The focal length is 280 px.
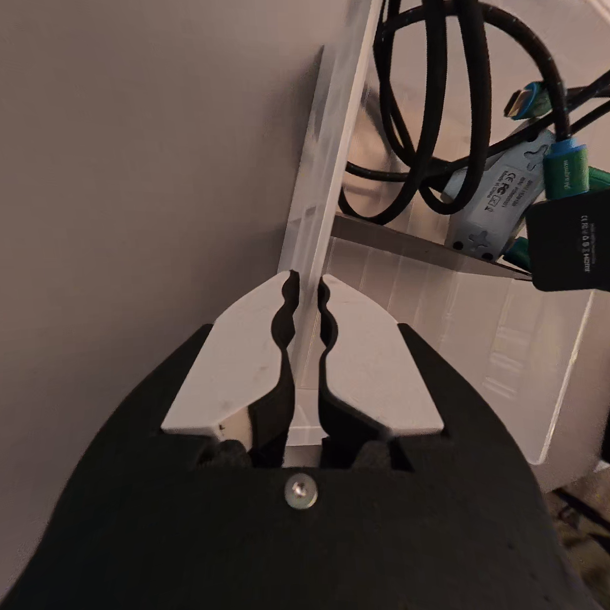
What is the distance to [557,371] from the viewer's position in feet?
0.837

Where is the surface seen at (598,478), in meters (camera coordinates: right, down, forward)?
(2.025, 1.193, 1.957)

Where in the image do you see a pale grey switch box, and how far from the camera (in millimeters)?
(493, 196), 179 millimeters

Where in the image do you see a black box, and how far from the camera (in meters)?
(587, 236), 0.141 meters

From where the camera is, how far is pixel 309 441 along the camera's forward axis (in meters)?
0.226

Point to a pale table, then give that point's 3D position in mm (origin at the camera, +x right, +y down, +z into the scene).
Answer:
[120,178], at (-114, -78, 171)

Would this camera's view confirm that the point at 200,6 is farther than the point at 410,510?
Yes

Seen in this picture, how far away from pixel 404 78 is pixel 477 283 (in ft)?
0.650

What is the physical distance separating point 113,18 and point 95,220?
11.4 centimetres

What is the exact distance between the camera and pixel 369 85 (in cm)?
21.1

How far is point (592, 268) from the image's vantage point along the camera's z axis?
14.3cm

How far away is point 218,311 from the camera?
0.207 meters

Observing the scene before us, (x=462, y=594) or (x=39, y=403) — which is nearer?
(x=462, y=594)

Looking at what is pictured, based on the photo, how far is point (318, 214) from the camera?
5.19 inches

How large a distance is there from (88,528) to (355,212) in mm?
224

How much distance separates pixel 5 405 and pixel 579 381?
61.7 cm

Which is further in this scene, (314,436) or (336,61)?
(314,436)

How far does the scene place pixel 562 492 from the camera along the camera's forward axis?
2.755 feet

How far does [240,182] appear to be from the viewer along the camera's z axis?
19.5cm

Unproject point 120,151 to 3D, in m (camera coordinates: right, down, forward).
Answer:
(-0.112, -0.093, 0.168)

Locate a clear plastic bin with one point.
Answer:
[337, 142]
